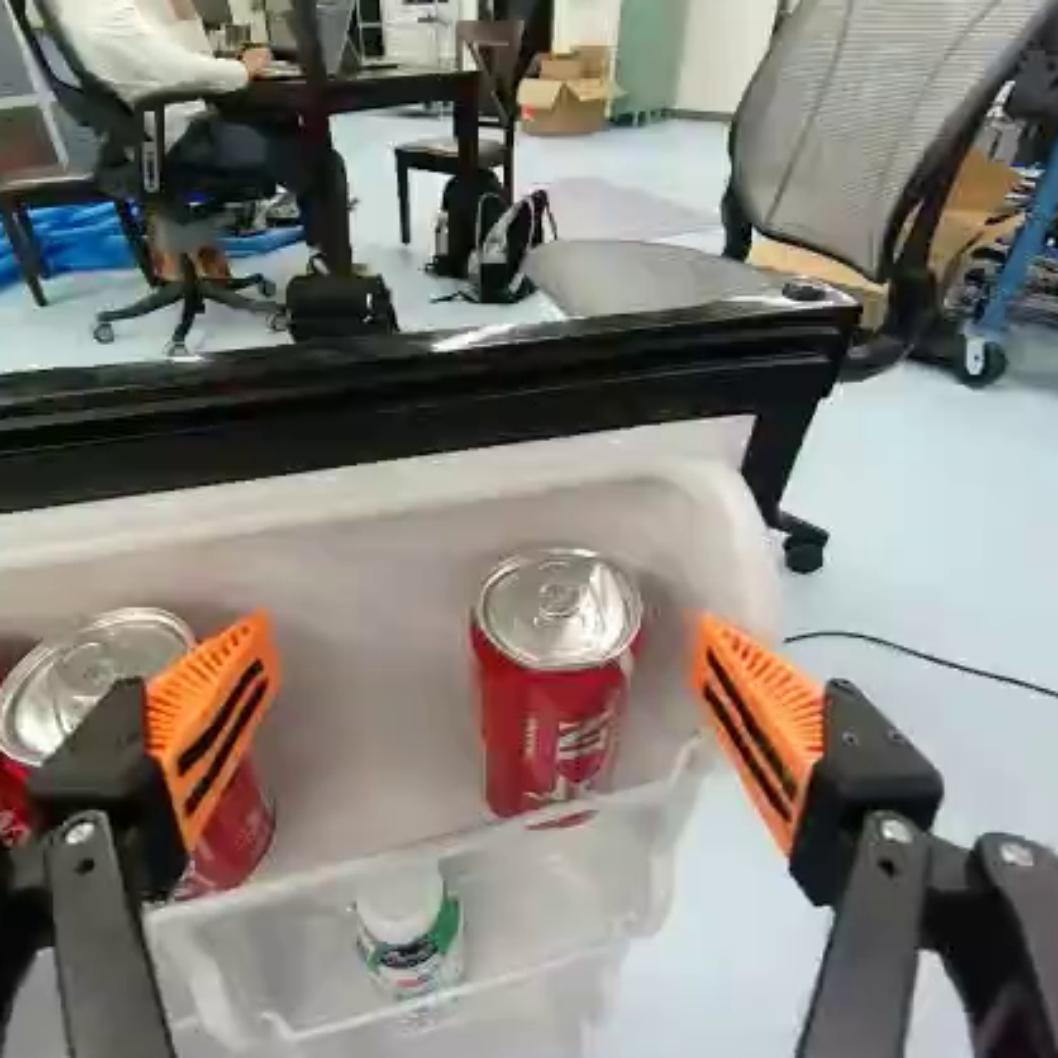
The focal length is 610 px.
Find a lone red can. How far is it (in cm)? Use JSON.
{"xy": [553, 712], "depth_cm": 18.7}
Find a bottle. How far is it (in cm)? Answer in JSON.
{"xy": [408, 935], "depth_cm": 27.8}
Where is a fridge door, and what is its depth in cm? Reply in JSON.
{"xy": [383, 555], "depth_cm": 20.3}
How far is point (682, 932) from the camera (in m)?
0.756
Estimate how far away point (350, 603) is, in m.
0.211
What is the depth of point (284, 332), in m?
2.209
